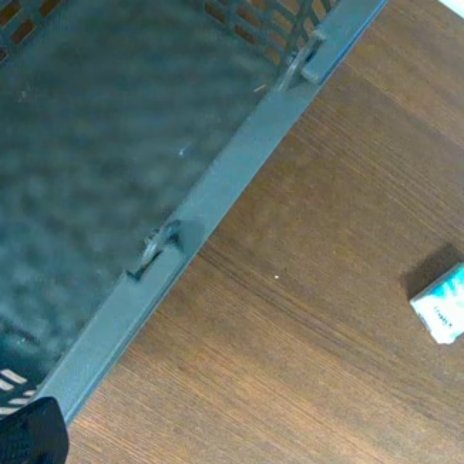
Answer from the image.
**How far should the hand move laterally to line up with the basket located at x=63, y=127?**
Left: 217 mm

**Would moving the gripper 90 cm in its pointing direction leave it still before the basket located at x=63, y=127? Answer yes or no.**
No

